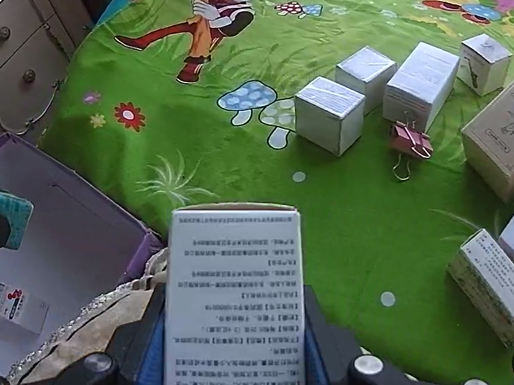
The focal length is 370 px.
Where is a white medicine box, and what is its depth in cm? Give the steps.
Position in the image: (233, 316)
Edge pixels: (165, 323), (305, 323)
Size in pixels = 305 − 165 = 140 px
Physical size ≈ 3.9 cm
Depth = focal length × physical size ÷ size in pixels = 370 × 3.9 ÷ 140 = 10.3 cm
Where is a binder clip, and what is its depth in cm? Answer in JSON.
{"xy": [411, 144], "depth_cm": 24.9}
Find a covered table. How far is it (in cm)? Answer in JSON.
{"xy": [230, 159], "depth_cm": 30.1}
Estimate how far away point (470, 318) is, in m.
0.192
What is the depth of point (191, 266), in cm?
10.5
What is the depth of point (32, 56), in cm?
62.6
